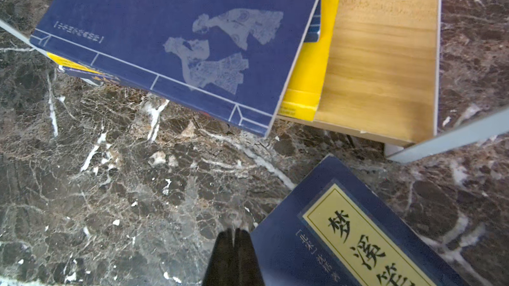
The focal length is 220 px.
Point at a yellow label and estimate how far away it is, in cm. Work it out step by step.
Position in the image: (383, 269)
Edges: (357, 279), (394, 243)
Size in the image = √((394 − 357)² + (279 − 243)²) = 52 px
True size ≈ 3.0 cm
Distance = focal length × true size ÷ size in the image = 220 × 3.0 ÷ 52 = 12.7 cm
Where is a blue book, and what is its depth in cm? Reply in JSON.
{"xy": [181, 10], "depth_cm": 13.5}
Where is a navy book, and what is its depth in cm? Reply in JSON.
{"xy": [338, 252], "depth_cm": 13.6}
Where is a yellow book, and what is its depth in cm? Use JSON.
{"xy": [304, 88], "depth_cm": 11.7}
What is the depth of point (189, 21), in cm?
13.2
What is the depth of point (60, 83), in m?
0.251
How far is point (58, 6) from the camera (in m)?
0.160
